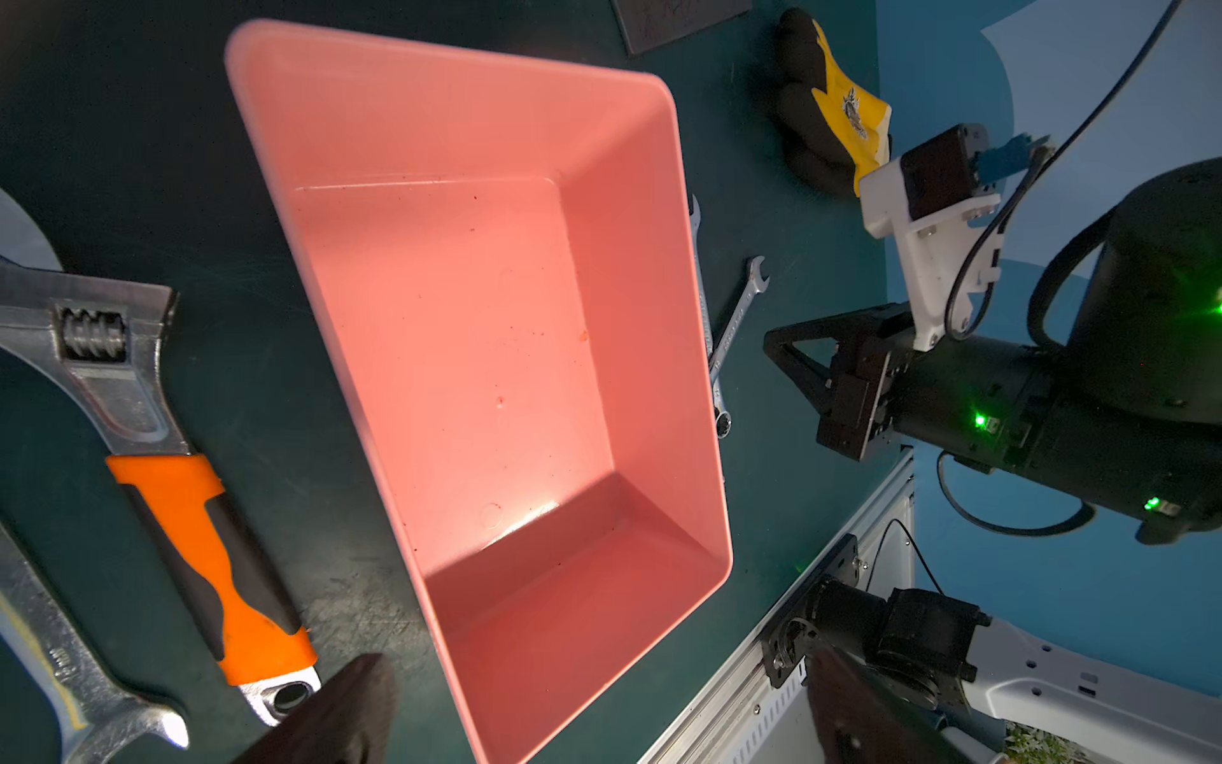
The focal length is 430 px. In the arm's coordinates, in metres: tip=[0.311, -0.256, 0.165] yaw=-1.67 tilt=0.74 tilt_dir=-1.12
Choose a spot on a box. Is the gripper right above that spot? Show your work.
Box: pixel (463, 332)
Where the gripper would land: (420, 481)
Offset right in the image ≈ 0.024 m
Offset up in the image ≈ 0.070 m
Image right, in the arm's axes = (cos(yaw), sin(yaw)) = (cos(-1.67), sin(-1.67)) = (-0.099, -0.995)
Image up, in the arm's axes = (-sin(yaw), cos(yaw)) = (0.995, -0.099)
Move = offset right · image right + offset up · image up = 0.024 · (-0.099, -0.995) + 0.070 · (0.995, -0.099) = (0.067, -0.031) m
Target = tip + move = (0.311, -0.256) + (0.067, -0.031) = (0.378, -0.287) m
Length of the move = √(0.067² + (-0.031)²) = 0.074 m
Lined up (within 0.02 m)? 0.074 ≥ 0.02, so no
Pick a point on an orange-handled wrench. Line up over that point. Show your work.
Orange-handled wrench: pixel (205, 555)
Where the gripper would land: (420, 481)
Offset right in the image ≈ -0.079 m
Offset up in the image ≈ -0.009 m
Image right, in the arm's axes = (cos(yaw), sin(yaw)) = (cos(-1.67), sin(-1.67)) = (-0.099, -0.995)
Image up, in the arm's axes = (-sin(yaw), cos(yaw)) = (0.995, -0.099)
Move = offset right · image right + offset up · image up = -0.079 · (-0.099, -0.995) + (-0.009) · (0.995, -0.099) = (-0.001, 0.079) m
Target = tip + move = (0.311, -0.256) + (-0.001, 0.079) = (0.310, -0.177) m
Length of the move = √((-0.001)² + 0.079²) = 0.079 m
Lined up before the move (within 0.02 m)? 0.079 ≥ 0.02, so no
